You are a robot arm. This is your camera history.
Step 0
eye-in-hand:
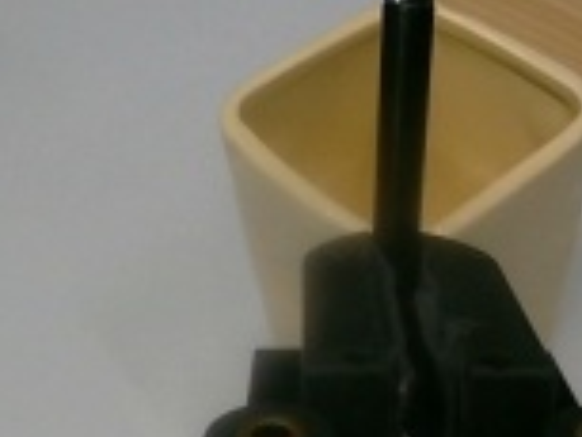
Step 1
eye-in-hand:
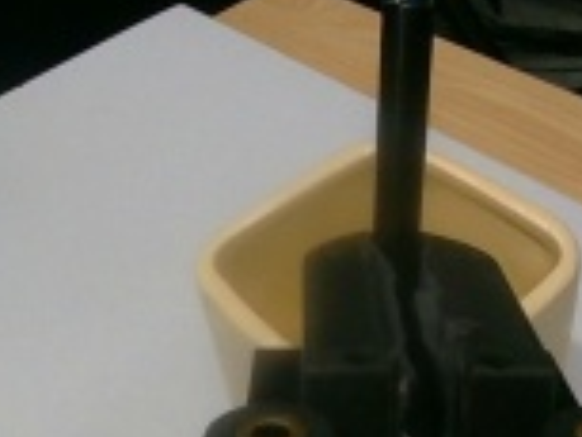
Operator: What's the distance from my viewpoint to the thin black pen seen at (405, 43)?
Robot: approximately 9.8 centimetres
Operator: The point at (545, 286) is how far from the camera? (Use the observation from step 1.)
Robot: approximately 20.4 centimetres
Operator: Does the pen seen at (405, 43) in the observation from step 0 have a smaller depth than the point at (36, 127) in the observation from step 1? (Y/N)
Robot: Y
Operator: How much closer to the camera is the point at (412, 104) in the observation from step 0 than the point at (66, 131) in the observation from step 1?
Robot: 37.9 centimetres
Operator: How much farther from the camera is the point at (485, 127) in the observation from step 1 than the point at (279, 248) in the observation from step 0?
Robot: 22.8 centimetres
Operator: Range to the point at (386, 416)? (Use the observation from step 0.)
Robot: approximately 7.9 centimetres
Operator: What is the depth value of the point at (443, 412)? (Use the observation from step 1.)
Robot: approximately 8.0 centimetres
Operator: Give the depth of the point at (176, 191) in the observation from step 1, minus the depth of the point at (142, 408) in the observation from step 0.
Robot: 12.8 centimetres
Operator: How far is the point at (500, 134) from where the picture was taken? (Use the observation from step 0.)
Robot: approximately 25.8 centimetres
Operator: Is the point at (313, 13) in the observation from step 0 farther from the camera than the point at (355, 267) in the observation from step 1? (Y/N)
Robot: Y
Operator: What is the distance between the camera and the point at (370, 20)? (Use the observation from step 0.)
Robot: approximately 25.3 centimetres
